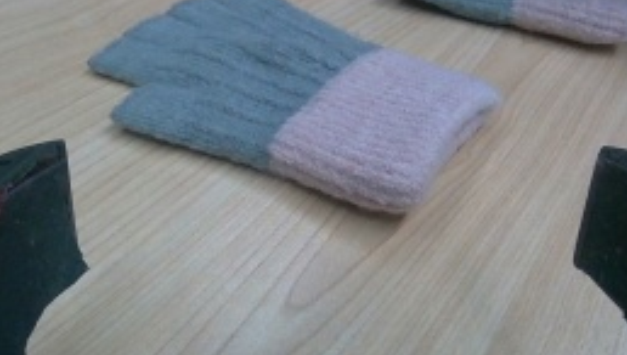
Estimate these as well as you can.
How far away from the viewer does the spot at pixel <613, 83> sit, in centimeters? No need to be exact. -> About 24 centimeters from the camera.
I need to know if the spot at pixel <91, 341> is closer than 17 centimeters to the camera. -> yes
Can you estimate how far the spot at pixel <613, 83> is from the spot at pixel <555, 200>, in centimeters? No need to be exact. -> Approximately 9 centimeters.
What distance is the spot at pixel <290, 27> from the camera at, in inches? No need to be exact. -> It's roughly 9 inches from the lens.
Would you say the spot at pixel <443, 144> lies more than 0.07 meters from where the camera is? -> yes
